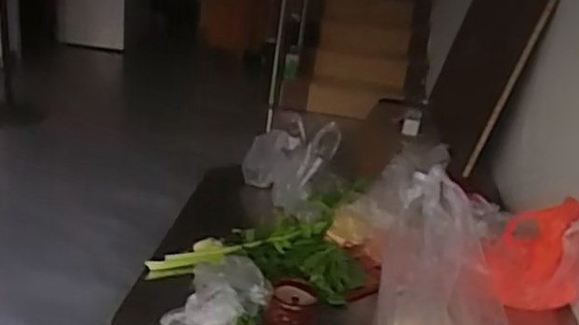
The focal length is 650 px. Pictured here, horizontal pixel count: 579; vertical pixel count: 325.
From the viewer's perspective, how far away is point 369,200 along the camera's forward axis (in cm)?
141.4

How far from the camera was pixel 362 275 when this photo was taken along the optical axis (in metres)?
1.32

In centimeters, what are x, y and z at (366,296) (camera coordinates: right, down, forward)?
(15.0, 26.5, 128.8)

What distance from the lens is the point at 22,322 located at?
6.386 feet

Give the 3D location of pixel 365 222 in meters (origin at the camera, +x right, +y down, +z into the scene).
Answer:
(0.160, 0.129, 1.411)

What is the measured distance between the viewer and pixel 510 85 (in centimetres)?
174.1

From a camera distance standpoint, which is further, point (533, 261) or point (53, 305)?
point (53, 305)

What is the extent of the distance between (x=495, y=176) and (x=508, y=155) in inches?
2.95

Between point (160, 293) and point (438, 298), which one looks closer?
point (438, 298)

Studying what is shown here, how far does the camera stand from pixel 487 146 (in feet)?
6.13

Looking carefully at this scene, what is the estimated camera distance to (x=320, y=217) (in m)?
1.44

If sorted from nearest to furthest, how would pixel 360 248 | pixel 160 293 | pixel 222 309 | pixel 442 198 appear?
pixel 442 198 → pixel 222 309 → pixel 160 293 → pixel 360 248

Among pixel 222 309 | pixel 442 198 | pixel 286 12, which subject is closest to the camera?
pixel 442 198

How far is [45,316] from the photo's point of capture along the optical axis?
192.9cm

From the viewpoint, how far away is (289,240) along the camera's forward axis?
138.6 cm

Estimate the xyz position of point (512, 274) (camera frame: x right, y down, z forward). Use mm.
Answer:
(445, 228, 1347)

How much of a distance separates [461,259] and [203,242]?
1.891ft

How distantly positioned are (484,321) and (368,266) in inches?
14.18

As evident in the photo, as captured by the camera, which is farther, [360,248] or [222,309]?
[360,248]

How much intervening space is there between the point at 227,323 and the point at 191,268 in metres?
0.19

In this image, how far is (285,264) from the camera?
4.307ft

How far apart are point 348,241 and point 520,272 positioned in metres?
0.34

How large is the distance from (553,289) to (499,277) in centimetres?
10.3
